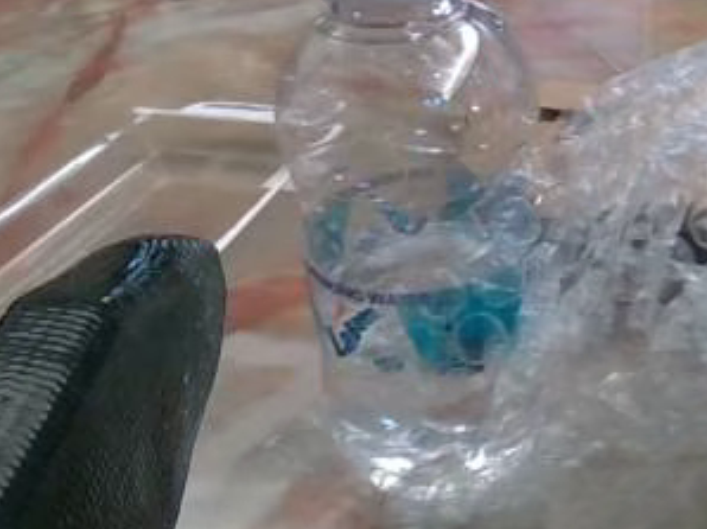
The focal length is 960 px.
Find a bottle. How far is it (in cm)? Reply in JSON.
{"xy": [406, 100], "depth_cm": 18.3}
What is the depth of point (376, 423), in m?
0.22
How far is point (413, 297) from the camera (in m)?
0.20
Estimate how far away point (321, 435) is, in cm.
25.1
